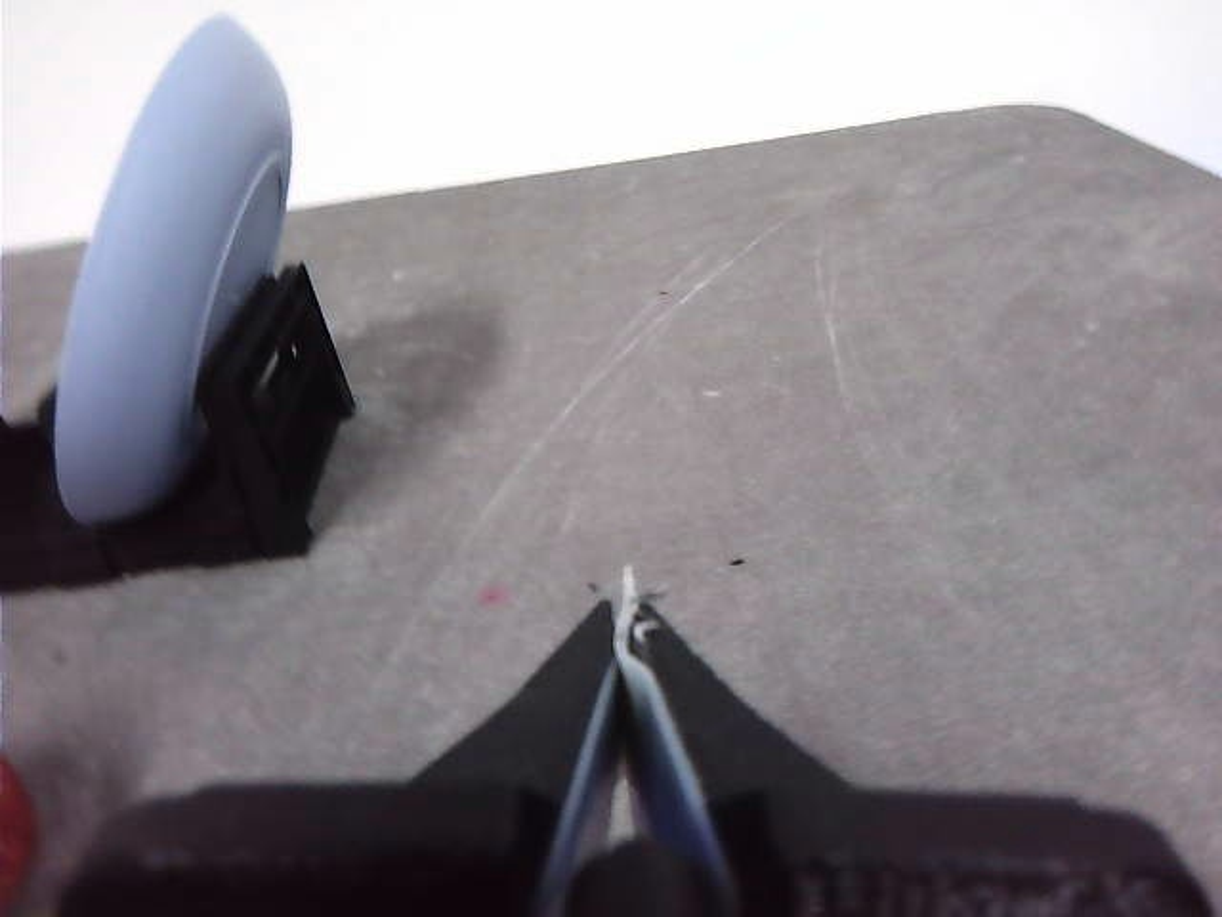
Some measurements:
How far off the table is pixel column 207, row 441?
52 mm.
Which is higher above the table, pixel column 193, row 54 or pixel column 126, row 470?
Pixel column 193, row 54.
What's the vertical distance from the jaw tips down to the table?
115 mm.
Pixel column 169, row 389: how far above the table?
88 mm.
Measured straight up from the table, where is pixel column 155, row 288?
122 mm.
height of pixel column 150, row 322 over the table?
113 mm.
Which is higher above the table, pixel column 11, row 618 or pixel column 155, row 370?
Pixel column 155, row 370.
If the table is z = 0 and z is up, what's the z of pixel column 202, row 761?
0 mm.
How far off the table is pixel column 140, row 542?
16 mm.
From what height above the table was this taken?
212 mm.
